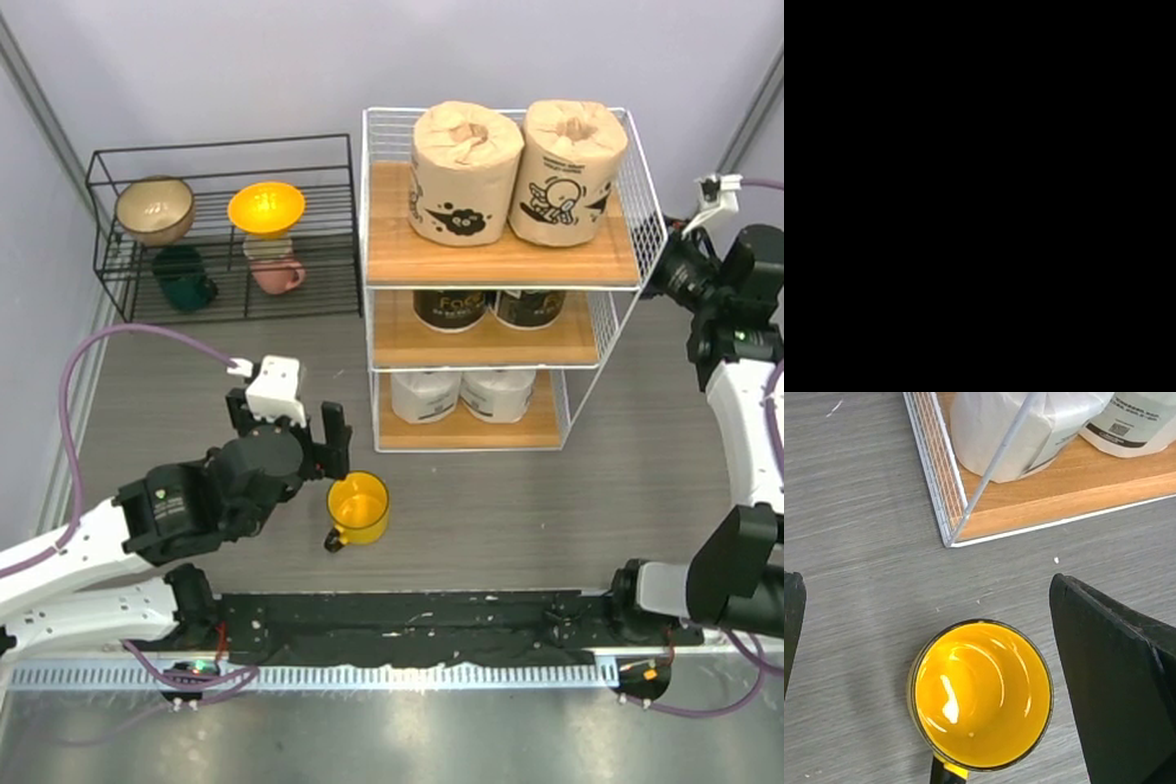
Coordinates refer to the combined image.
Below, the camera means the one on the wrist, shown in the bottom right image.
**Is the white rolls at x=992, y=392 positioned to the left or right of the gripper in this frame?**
right

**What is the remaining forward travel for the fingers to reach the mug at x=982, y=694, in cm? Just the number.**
4.4

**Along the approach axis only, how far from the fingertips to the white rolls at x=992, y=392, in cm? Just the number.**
18.8

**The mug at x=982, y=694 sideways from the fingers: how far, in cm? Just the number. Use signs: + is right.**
3.7

